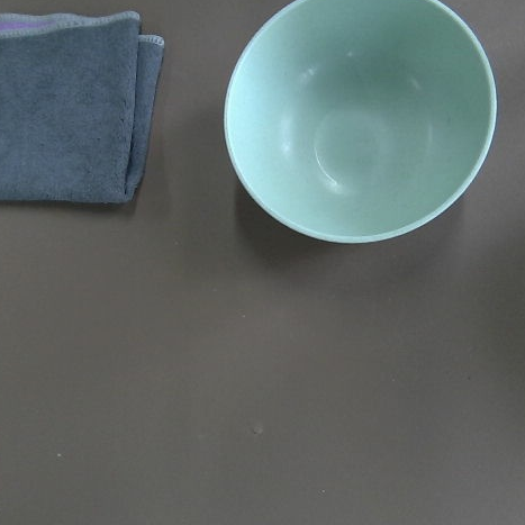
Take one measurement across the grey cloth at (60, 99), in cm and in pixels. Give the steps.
Physical size ≈ 12.8 cm
Edges: (59, 15), (62, 199)
Size in the image = √((62 - 59)² + (199 - 15)²) = 184 px
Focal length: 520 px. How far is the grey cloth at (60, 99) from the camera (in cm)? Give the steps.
Depth = focal length × physical size / size in the image = 520 × 12.8 / 184 = 36.2 cm
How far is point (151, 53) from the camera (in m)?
0.340
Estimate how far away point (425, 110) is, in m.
0.293
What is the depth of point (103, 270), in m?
0.335
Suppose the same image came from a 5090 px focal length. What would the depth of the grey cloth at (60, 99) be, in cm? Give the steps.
Depth = focal length × physical size / size in the image = 5090 × 12.8 / 184 = 354.1 cm
